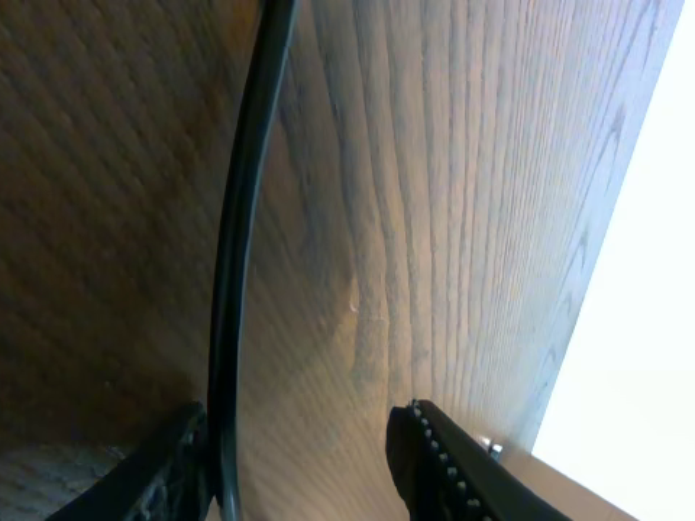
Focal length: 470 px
How far does the camera sit from the spot at pixel (306,501)?
Answer:
Around 0.161 meters.
What's the depth to the spot at pixel (548,446)?
Answer:
Around 1.040 meters.
Verify: the spot at pixel (398,240) has smaller depth from the camera than the spot at pixel (397,97).
Answer:
No.
What's the range from the camera to the spot at pixel (579,482)?
Answer:
Around 1.093 meters.
Depth to the spot at pixel (76,340), please.
Answer:
Around 0.066 meters.
